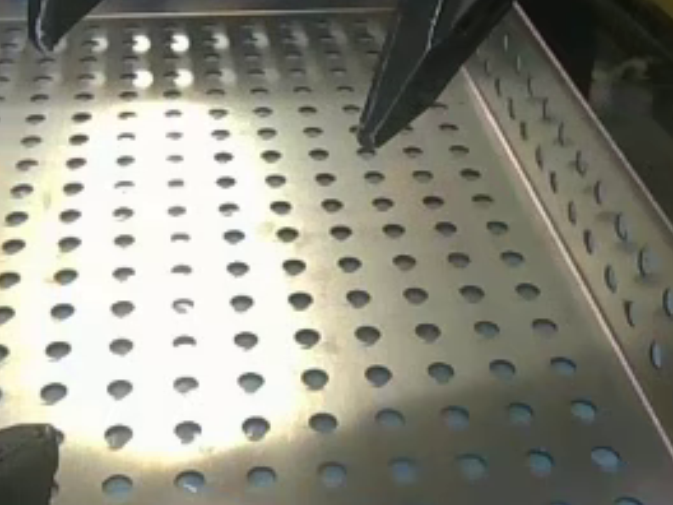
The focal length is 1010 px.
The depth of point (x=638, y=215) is 26 centimetres.
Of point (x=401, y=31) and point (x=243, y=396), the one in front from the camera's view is point (x=401, y=31).
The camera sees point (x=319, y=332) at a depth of 25 centimetres.
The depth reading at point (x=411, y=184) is 31 centimetres.
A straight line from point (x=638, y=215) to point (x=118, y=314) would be 14 centimetres long.
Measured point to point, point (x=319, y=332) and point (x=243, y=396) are 3 centimetres apart.
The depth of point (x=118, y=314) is 26 centimetres.
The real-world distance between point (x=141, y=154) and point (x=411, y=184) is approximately 9 centimetres.
